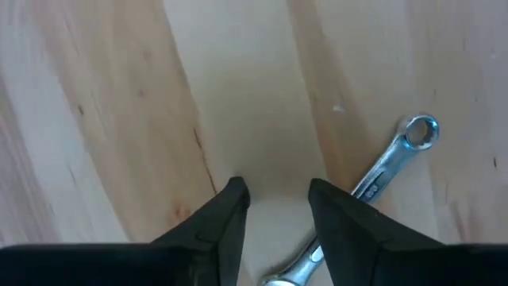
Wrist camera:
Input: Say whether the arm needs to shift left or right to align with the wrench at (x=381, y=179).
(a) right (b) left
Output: (a) right
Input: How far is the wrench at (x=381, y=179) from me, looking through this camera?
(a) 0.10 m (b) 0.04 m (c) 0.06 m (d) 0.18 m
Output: (a) 0.10 m
